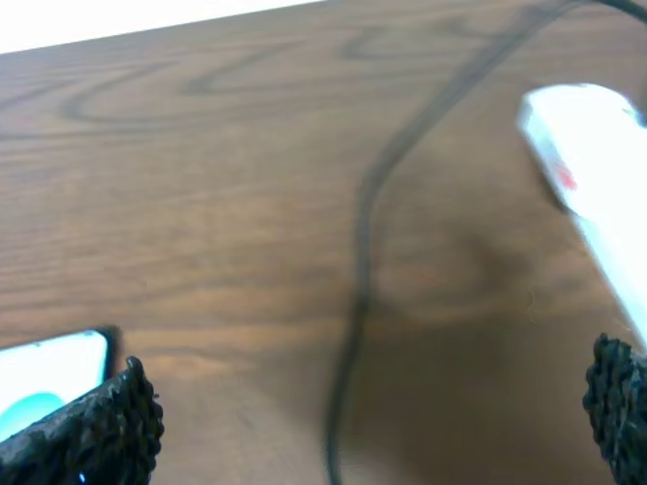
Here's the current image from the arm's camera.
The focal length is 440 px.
the spot at pixel (x=24, y=411) depth (from camera) (mm): 233
the spot at pixel (x=179, y=302) distance to camera (mm): 266
the spot at pixel (x=554, y=80) depth (from camera) (mm): 329
the spot at pixel (x=276, y=248) depth from viewpoint (mm): 277
nearer to lens (the spot at pixel (x=132, y=225) / the spot at pixel (x=175, y=376)): spot at pixel (x=175, y=376)
depth of the spot at pixel (x=458, y=163) (mm): 295
